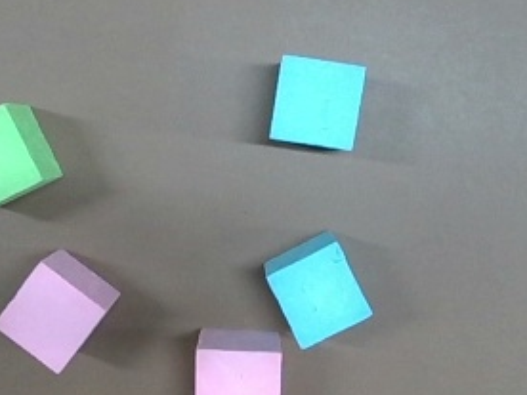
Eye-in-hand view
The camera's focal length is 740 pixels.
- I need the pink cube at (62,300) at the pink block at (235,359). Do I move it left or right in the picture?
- right
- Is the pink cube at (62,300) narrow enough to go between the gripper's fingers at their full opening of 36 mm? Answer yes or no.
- no
